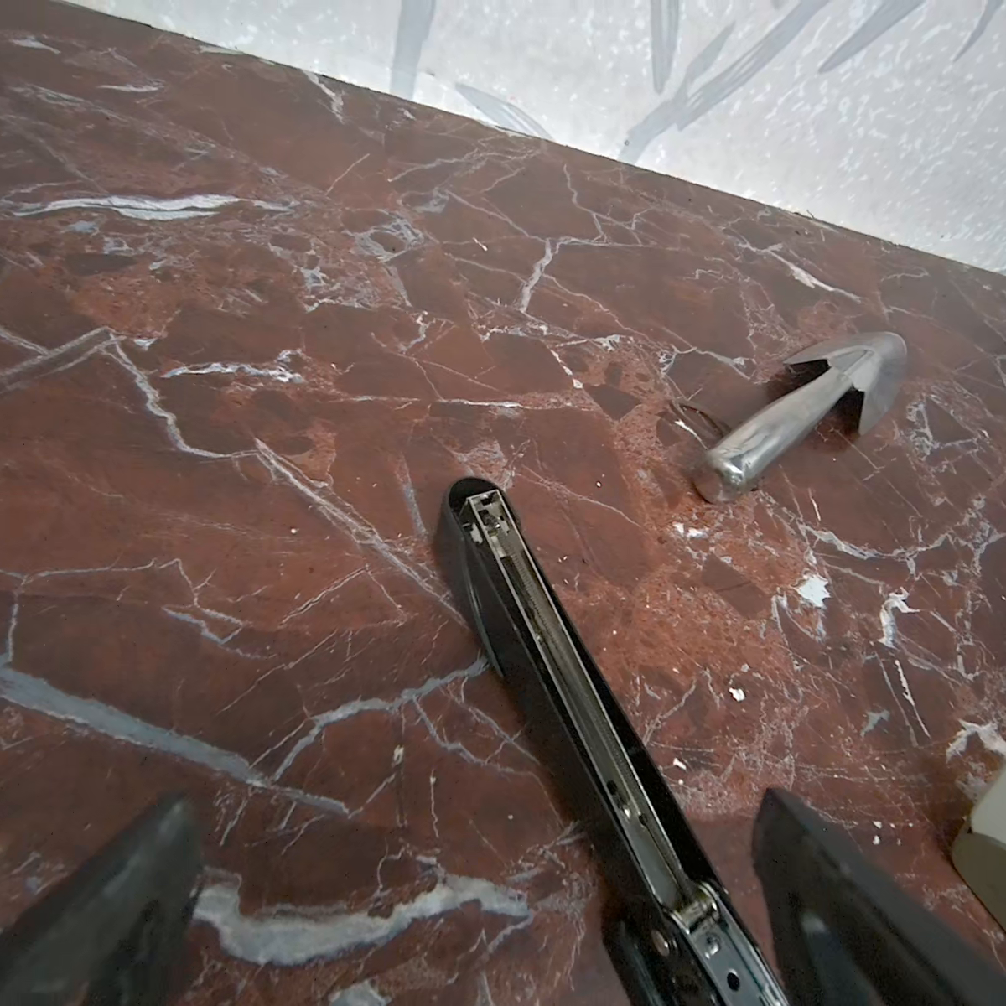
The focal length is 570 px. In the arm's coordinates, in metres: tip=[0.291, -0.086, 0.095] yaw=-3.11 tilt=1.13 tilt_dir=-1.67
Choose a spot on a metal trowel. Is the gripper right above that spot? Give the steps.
Metal trowel: at (866, 358)
Spot straight below the gripper: (387, 884)
Offset right in the picture ~ 0.271 m
Offset up in the picture ~ 0.258 m
Picture right, in the arm's axes = (cos(yaw), sin(yaw)) = (cos(-3.11), sin(-3.11)) = (-1.000, -0.032)
Picture up, in the arm's axes = (-sin(yaw), cos(yaw)) = (0.032, -1.000)
Move = offset right * picture right + offset up * picture up = 0.271 * (-1.000, -0.032) + 0.258 * (0.032, -1.000) = (-0.263, -0.267) m
Target = tip + move = (0.291, -0.086) + (-0.263, -0.267) = (0.028, -0.353) m
Distance to move = sqrt((-0.263)**2 + (-0.267)**2) = 0.375 m
Lined up (within 0.02 m)? 0.375 >= 0.02, so no
